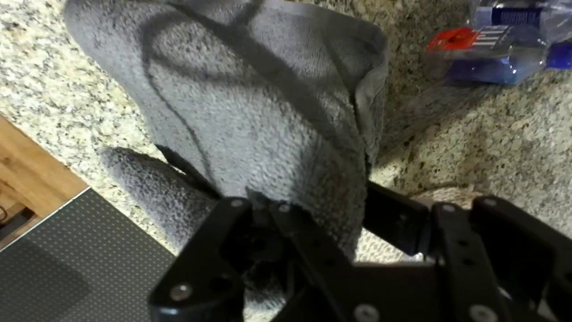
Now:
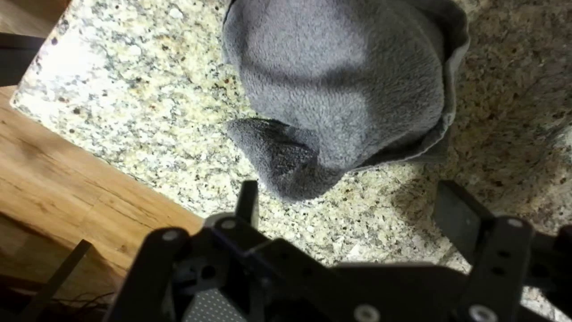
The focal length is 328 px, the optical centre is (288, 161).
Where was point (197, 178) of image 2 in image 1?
[59, 125]
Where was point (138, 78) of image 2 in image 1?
[15, 24]
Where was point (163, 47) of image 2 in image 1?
[47, 4]
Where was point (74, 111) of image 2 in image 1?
out of view
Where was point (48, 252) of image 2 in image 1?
out of view
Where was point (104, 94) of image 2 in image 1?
out of view
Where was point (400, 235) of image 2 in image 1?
hidden
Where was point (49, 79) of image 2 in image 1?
out of view
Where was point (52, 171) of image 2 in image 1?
out of view
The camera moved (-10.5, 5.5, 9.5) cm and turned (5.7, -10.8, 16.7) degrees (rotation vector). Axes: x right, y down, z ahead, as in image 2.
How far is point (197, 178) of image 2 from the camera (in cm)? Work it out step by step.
Same point in image 1: (59, 125)
Lens distortion: small
With the camera's turn undone = (59, 125) rotated by (-5.7, 10.8, -16.7) degrees = (144, 212)
Shift in x = 144 - 197 = -53 px
Pixels from centre = 144 - 288 = -144 px
Depth = (focal length * move right - pixels from centre * move ahead) / shift = (328 * (-10.5) - (-144) * 9.5) / (-53) = (-3444 - (-1368)) / (-53) = -2076 / (-53) = 39.2 cm
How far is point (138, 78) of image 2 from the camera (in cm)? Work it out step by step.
Same point in image 1: (15, 24)
Lens distortion: small
With the camera's turn undone = (15, 24) rotated by (-5.7, 10.8, -16.7) degrees = (92, 138)
Shift in y = 138 - 78 = 60 px
Pixels from centre = 138 - 161 = -23 px
Depth = (focal length * move down - pixels from centre * move ahead) / shift = (328 * 5.5 - (-23) * 9.5) / 60 = (1804 - (-218.5)) / 60 = 2022.5 / 60 = 33.7 cm
